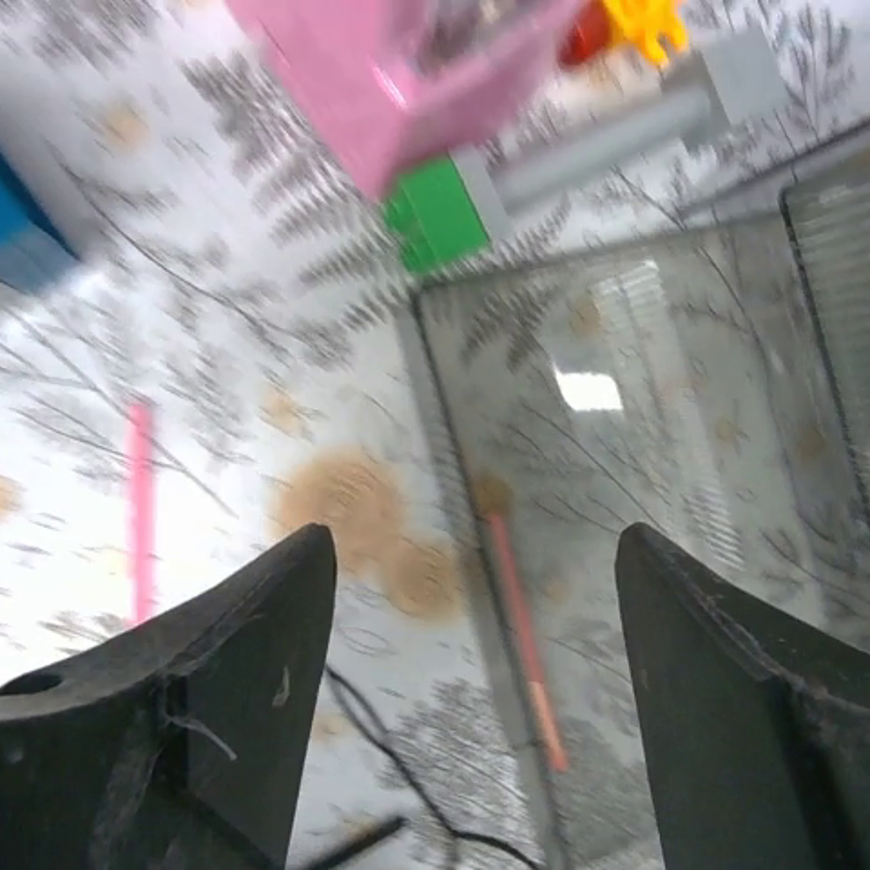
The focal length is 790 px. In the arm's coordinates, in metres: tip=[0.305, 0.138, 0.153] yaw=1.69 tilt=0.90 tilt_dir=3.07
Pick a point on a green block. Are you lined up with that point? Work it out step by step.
Green block: pixel (430, 209)
Spot straight below the gripper: (386, 493)
Gap right in the image ~ 0.011 m
Gap up in the image ~ 0.096 m
Image right, in the arm's axes = (cos(yaw), sin(yaw)) = (cos(1.69), sin(1.69)) = (-0.119, 0.993)
Image up, in the arm's axes = (-sin(yaw), cos(yaw)) = (-0.993, -0.119)
Move = gap right * image right + gap up * image up = 0.011 * (-0.119, 0.993) + 0.096 * (-0.993, -0.119) = (-0.097, -0.001) m
Target = tip + move = (0.305, 0.138) + (-0.097, -0.001) = (0.208, 0.137) m
Length of the move = sqrt((-0.097)**2 + (-0.001)**2) = 0.097 m
Lined up (within 0.02 m)? 0.097 >= 0.02, so no
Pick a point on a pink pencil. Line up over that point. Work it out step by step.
Pink pencil: pixel (142, 502)
Spot straight below the gripper: (386, 493)
Gap right in the image ~ -0.085 m
Gap up in the image ~ -0.002 m
Image right, in the arm's axes = (cos(yaw), sin(yaw)) = (cos(1.69), sin(1.69)) = (-0.119, 0.993)
Image up, in the arm's axes = (-sin(yaw), cos(yaw)) = (-0.993, -0.119)
Move = gap right * image right + gap up * image up = -0.085 * (-0.119, 0.993) + (-0.002) * (-0.993, -0.119) = (0.012, -0.084) m
Target = tip + move = (0.305, 0.138) + (0.012, -0.084) = (0.317, 0.054) m
Length of the move = sqrt(0.012**2 + (-0.084)**2) = 0.085 m
Lined up to begin with (within 0.02 m)? 0.085 >= 0.02, so no
